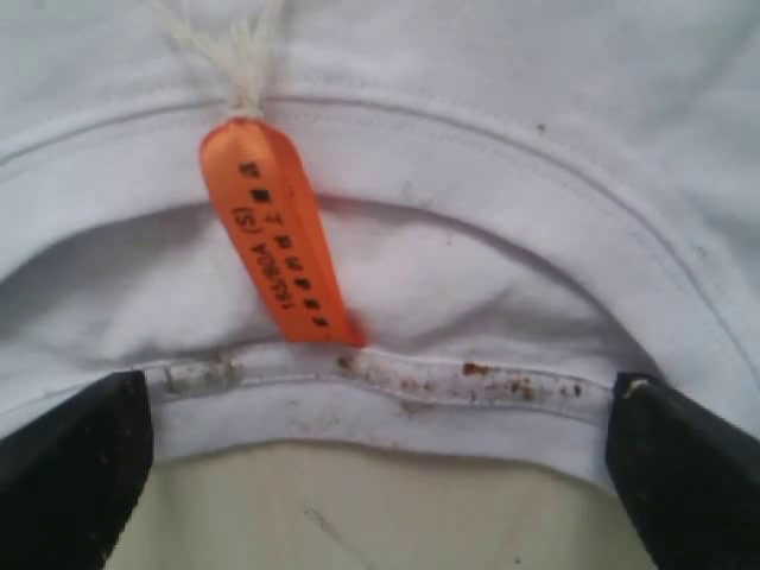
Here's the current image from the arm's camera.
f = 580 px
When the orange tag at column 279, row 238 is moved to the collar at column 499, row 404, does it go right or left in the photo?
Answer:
Right.
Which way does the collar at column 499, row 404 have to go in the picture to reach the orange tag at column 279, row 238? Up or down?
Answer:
Up.
